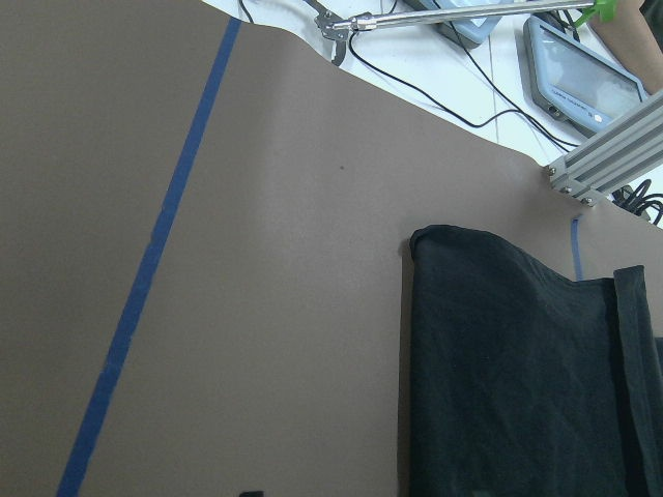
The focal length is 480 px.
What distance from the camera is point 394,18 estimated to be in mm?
668

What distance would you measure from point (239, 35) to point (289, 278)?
0.226 metres

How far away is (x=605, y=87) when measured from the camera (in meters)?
0.892

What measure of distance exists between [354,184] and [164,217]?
0.162 metres

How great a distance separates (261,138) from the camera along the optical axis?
0.384 m

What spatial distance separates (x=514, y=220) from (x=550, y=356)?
0.139 m

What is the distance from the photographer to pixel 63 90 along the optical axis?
0.325 metres

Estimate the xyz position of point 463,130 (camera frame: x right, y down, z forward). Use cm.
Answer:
(13.9, -12.7, 51.0)

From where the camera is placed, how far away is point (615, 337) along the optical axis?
18.32 inches

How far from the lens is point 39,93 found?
317 millimetres

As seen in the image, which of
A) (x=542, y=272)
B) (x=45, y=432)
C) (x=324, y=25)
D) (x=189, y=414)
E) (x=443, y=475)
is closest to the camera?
(x=45, y=432)

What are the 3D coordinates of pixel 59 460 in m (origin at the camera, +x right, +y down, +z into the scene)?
(-0.137, 0.105, 0.241)

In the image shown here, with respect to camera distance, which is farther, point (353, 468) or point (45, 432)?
point (353, 468)

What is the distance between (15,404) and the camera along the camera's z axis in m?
0.242

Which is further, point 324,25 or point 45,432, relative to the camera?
point 324,25

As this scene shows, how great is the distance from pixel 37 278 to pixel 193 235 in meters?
0.093

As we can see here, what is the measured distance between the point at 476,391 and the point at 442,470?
0.069 m

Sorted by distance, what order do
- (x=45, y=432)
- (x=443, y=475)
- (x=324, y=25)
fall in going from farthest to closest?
(x=324, y=25), (x=443, y=475), (x=45, y=432)

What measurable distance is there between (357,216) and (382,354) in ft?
0.374

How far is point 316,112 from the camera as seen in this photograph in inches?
16.67

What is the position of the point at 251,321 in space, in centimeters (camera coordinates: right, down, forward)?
(-5.3, 4.6, 31.7)

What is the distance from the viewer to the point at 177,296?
0.991 feet
